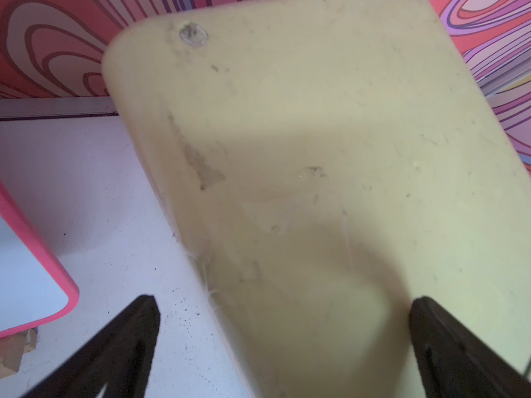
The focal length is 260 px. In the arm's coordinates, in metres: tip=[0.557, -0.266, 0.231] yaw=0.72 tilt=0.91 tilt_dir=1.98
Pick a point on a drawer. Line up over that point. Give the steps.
Drawer: at (318, 132)
Going straight down, the gripper lands at: (289, 311)
Error right in the image ≈ 0.006 m
Error up in the image ≈ 0.063 m
Image right, in the arm's axes = (cos(yaw), sin(yaw)) = (cos(0.72), sin(0.72)) = (0.752, 0.659)
Image up, in the arm's axes = (-sin(yaw), cos(yaw)) = (-0.659, 0.752)
Move = error right × image right + error up × image up = 0.006 × (0.752, 0.659) + 0.063 × (-0.659, 0.752) = (-0.037, 0.051) m
Goal = tip + move = (0.557, -0.266) + (-0.037, 0.051) = (0.520, -0.215) m
Length of the move = √((-0.037)² + 0.051²) = 0.063 m
Already lined up (within 0.02 m)? 0.063 ≥ 0.02, so no
